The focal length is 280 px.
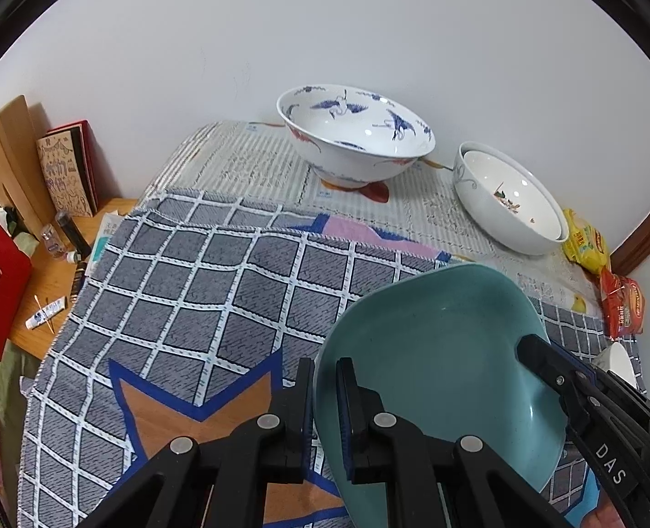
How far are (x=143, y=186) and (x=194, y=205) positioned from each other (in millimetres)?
344

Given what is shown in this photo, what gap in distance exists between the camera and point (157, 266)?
0.213m

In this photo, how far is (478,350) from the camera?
0.145 m

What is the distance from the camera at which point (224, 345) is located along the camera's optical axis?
17.2 centimetres

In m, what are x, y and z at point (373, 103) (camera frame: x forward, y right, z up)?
(0.340, 0.066, 0.223)

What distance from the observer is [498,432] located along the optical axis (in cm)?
12.6

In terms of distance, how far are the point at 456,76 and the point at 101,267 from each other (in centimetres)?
48.5

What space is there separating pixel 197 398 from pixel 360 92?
0.394 meters

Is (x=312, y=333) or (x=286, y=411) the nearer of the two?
(x=286, y=411)

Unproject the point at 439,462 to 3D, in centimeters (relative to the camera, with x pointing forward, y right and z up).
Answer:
(5.8, 3.2, -5.3)

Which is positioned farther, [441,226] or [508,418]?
[441,226]

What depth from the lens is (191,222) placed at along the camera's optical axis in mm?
254

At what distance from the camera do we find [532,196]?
35.5 cm

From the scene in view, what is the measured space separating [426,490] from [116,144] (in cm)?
63.7

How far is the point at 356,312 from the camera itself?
0.403 feet

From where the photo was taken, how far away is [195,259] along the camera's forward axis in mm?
223

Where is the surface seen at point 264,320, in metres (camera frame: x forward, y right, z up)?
(0.197, -0.044, -0.040)

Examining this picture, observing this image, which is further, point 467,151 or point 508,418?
point 467,151

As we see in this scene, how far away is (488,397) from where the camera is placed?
134mm

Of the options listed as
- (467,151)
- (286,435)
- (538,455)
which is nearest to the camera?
(286,435)

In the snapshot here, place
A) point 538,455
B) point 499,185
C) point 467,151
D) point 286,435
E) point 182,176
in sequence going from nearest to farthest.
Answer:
point 286,435 → point 538,455 → point 182,176 → point 467,151 → point 499,185

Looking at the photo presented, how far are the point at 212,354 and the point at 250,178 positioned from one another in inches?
8.27

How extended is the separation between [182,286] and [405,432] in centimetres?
19.7
